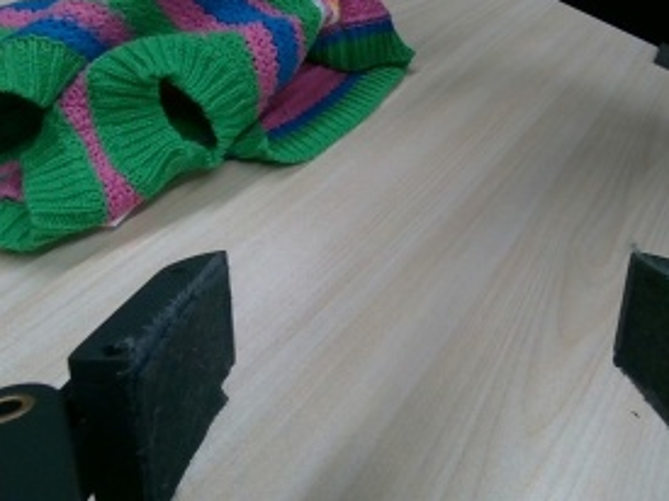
[INFO] estimated depth of pixel (225, 448): 14.8 cm.
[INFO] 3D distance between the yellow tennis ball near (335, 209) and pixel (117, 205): Not in the image.
